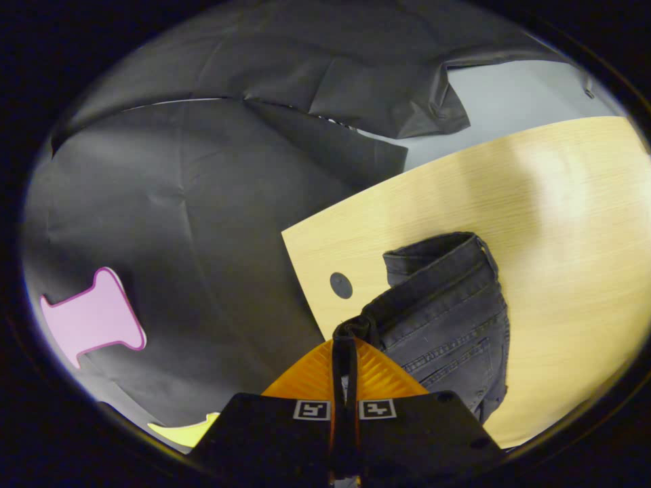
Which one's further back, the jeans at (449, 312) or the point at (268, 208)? point at (268, 208)
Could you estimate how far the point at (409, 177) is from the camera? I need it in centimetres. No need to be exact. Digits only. 25
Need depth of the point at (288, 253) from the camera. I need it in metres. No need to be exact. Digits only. 0.49
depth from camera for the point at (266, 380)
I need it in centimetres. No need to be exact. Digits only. 39
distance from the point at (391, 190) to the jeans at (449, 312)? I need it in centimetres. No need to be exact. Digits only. 19
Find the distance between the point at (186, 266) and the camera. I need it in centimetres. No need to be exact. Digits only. 36
